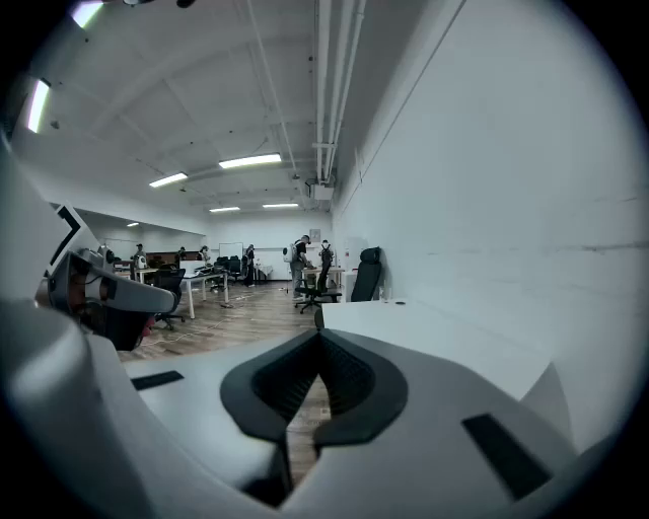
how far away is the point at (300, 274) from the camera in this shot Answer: Close to 371 cm.
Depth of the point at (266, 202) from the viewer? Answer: It's 504 cm away.
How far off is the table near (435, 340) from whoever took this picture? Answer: Depth: 42 cm.
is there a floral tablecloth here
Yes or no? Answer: no
